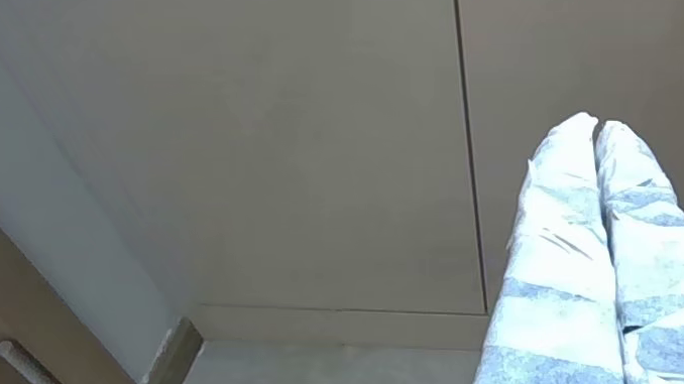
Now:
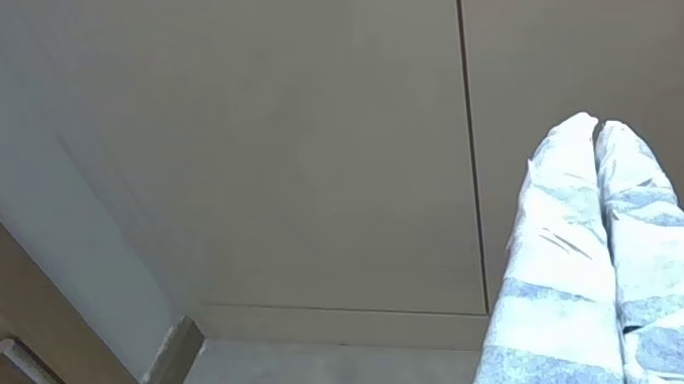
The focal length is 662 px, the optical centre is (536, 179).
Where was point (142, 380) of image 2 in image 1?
[141, 382]
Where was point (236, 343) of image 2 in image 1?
[235, 344]
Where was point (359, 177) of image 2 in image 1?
[357, 178]
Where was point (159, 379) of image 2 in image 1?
[158, 381]
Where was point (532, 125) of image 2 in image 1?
[528, 126]
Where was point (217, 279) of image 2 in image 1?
[215, 280]
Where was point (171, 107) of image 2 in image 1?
[167, 108]
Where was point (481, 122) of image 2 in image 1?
[479, 122]
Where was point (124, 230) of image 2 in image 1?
[122, 231]
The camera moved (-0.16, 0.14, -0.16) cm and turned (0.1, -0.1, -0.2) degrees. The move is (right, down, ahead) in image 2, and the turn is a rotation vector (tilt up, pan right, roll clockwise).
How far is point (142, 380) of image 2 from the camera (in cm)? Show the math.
Match in image 1: (141, 382)
Lens distortion: small
With the camera's turn undone = (141, 382) rotated by (-0.1, 0.1, 0.2) degrees = (142, 382)
Disparity in y = 382 - 380 = 2 px, too small to triangulate
Depth ≈ 94.3 cm
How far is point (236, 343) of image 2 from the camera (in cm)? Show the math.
Match in image 1: (235, 344)
Lens distortion: small
With the camera's turn undone = (235, 344) rotated by (-0.1, 0.1, 0.2) degrees = (236, 344)
Disparity in y = 344 - 343 = 1 px, too small to triangulate
Depth ≈ 108.3 cm
